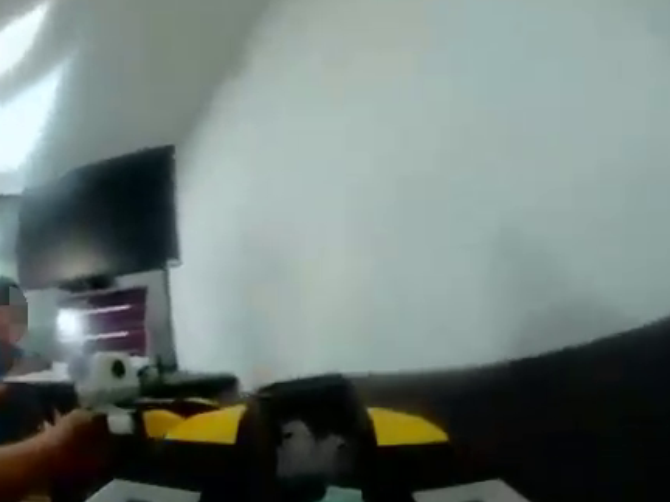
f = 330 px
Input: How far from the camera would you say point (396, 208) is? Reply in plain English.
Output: Looks like 31.1 in.
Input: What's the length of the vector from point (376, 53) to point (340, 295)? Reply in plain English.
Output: Close to 27.8 in.
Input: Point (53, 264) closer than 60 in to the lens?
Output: yes
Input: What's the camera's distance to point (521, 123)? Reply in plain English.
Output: About 21.1 in.
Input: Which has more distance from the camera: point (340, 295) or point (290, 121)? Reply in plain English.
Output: I'd go with point (290, 121).
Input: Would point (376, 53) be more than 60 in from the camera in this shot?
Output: no
